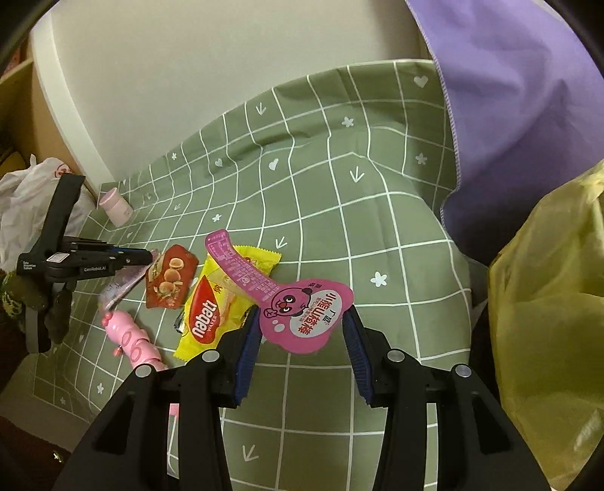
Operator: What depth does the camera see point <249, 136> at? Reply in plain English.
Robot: Looking through the camera, point <249, 136> is about 26.7 cm away.
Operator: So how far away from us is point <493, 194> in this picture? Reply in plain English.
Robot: The distance between the lens and point <493, 194> is 16.6 cm.
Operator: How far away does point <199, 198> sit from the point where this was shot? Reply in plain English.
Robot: Relative to the camera, point <199, 198> sits at a depth of 32.8 cm.
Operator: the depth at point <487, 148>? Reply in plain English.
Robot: The range from the camera to point <487, 148> is 14.1 cm.
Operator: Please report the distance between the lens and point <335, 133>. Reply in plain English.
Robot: Seen from the camera, point <335, 133> lies at a depth of 23.7 cm.
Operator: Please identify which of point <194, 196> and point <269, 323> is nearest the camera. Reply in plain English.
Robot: The nearer to the camera, of point <194, 196> and point <269, 323>, is point <269, 323>.
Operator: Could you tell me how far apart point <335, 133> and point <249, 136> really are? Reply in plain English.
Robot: Point <335, 133> and point <249, 136> sit about 10.9 cm from each other.
